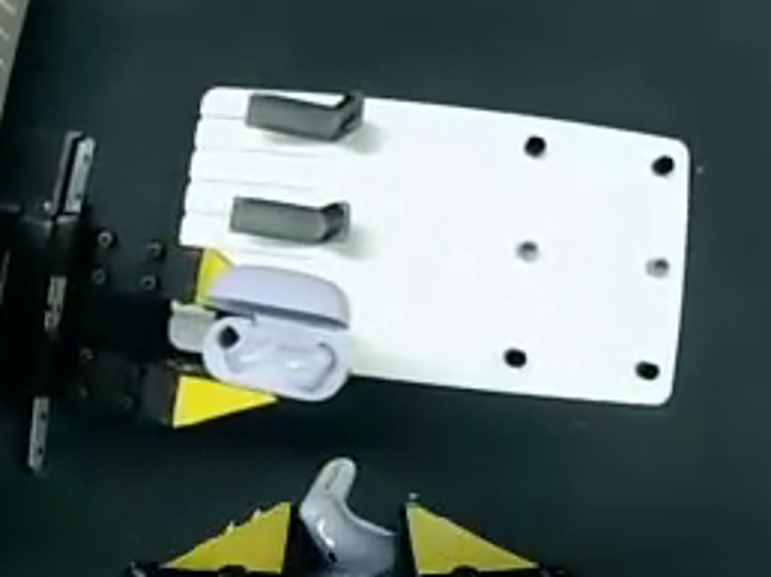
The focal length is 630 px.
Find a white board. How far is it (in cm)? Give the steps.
Pixel: (506, 261)
Edges: (421, 380), (451, 110)
Size in the image = √((451 - 421)² + (380 - 110)²) = 272 px
True size ≈ 15.7 cm
Depth = focal length · true size / size in the image = 630 · 15.7 / 272 = 36.4 cm
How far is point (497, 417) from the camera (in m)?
0.351
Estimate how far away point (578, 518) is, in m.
0.342
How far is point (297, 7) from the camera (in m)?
0.380
